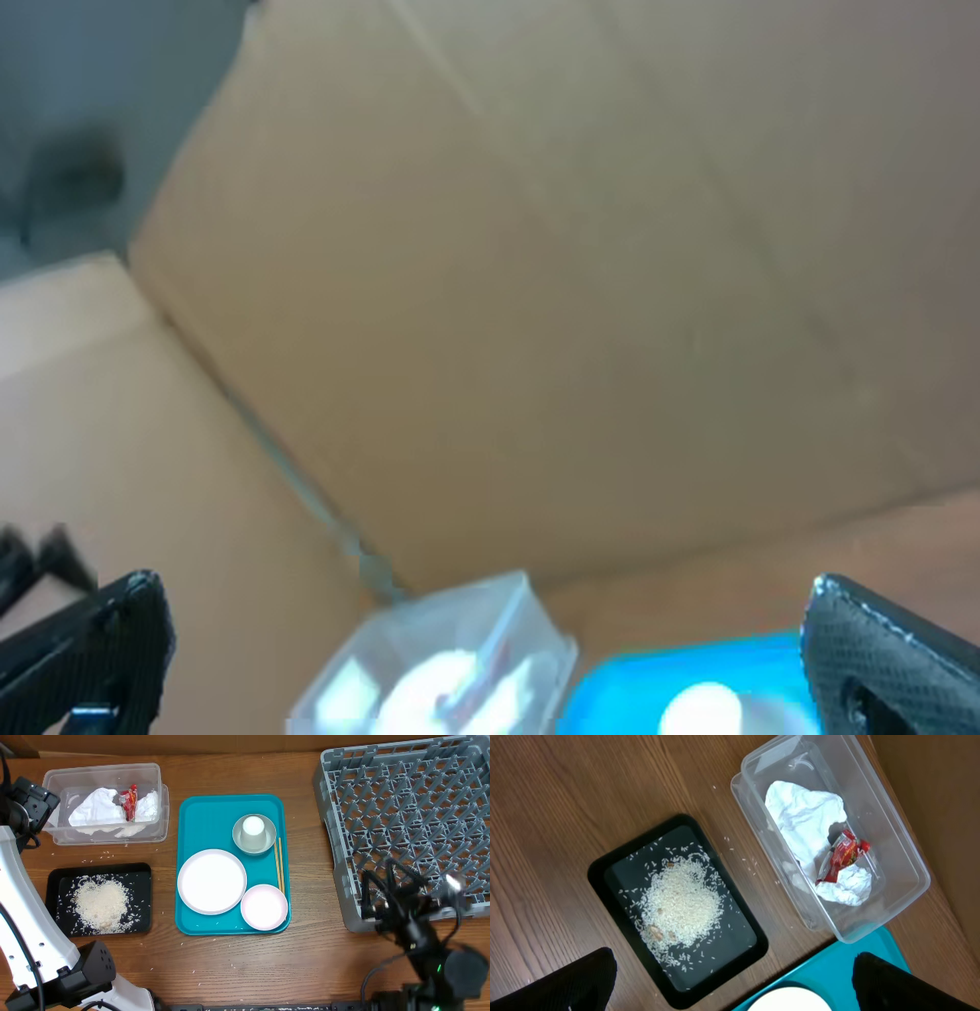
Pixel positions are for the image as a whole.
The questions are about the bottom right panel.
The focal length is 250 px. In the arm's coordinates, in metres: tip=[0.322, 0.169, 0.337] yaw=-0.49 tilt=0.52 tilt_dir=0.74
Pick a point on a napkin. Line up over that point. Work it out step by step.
Napkin: at (808, 812)
Spot straight below the gripper: (697, 899)
Gap right in the image ≈ 0.185 m
Gap up in the image ≈ 0.155 m
Image right, in the arm's axes = (cos(yaw), sin(yaw)) = (cos(-0.49), sin(-0.49)) = (0.882, -0.471)
Image up, in the arm's axes = (-sin(yaw), cos(yaw)) = (0.471, 0.882)
Move = gap right · image right + gap up · image up = 0.185 · (0.882, -0.471) + 0.155 · (0.471, 0.882) = (0.236, 0.050) m
Target = tip + move = (0.322, 0.169) + (0.236, 0.050) = (0.558, 0.219) m
Distance to move = √(0.236² + 0.050²) = 0.241 m
Lined up before the move (within 0.02 m)? 0.241 ≥ 0.02, so no
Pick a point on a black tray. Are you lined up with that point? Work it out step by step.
Black tray: at (625, 877)
Spot straight below the gripper: (697, 899)
Gap right in the image ≈ -0.119 m
Gap up in the image ≈ 0.038 m
Image right, in the arm's axes = (cos(yaw), sin(yaw)) = (cos(-0.49), sin(-0.49)) = (0.882, -0.471)
Image up, in the arm's axes = (-sin(yaw), cos(yaw)) = (0.471, 0.882)
Move = gap right · image right + gap up · image up = -0.119 · (0.882, -0.471) + 0.038 · (0.471, 0.882) = (-0.087, 0.090) m
Target = tip + move = (0.322, 0.169) + (-0.087, 0.090) = (0.235, 0.259) m
Distance to move = √((-0.087)² + 0.090²) = 0.125 m
Lined up (within 0.02 m)? 0.125 ≥ 0.02, so no
